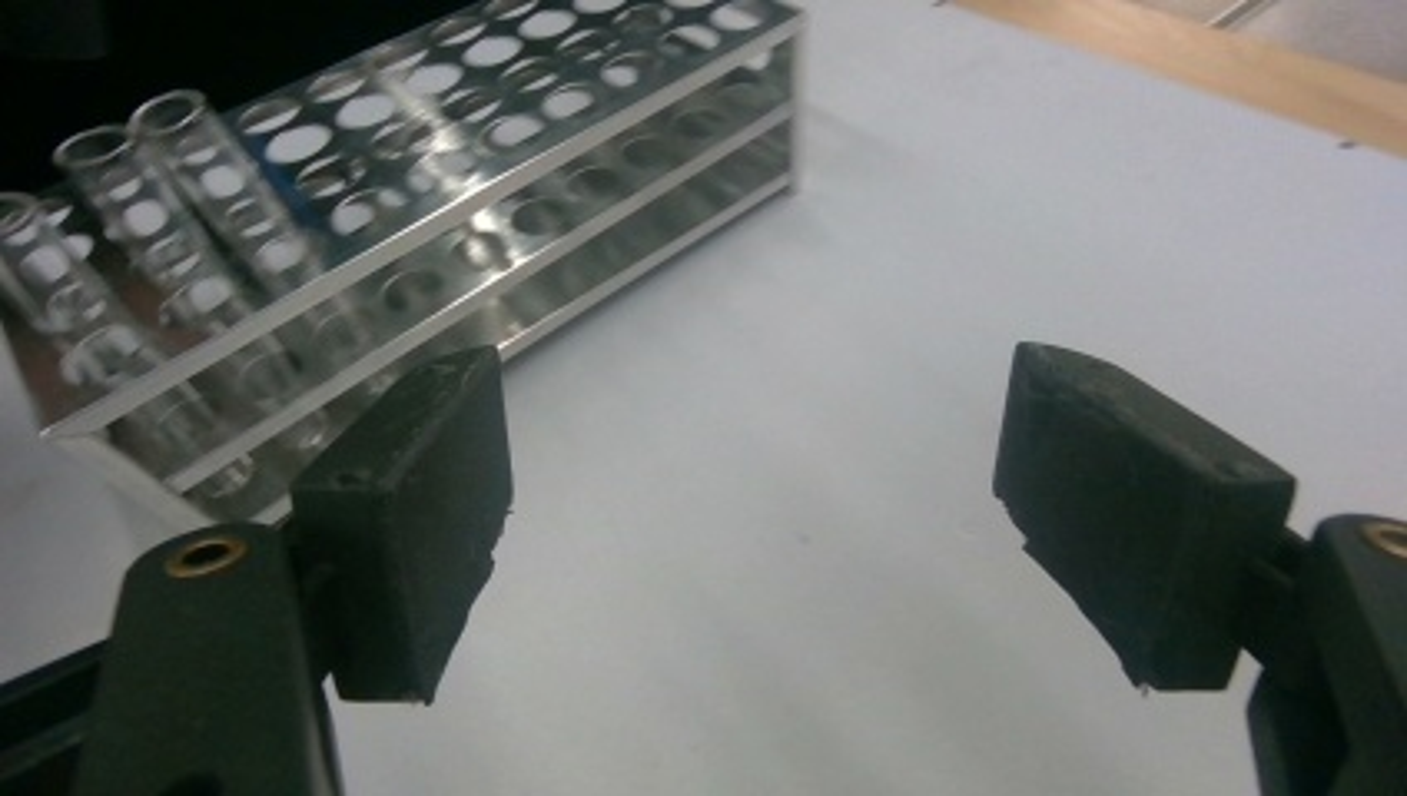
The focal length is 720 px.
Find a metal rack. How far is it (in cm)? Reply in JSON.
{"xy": [506, 157], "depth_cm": 20.4}
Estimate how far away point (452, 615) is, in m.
0.082
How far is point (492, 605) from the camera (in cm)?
20.1
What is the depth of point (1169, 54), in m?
0.375
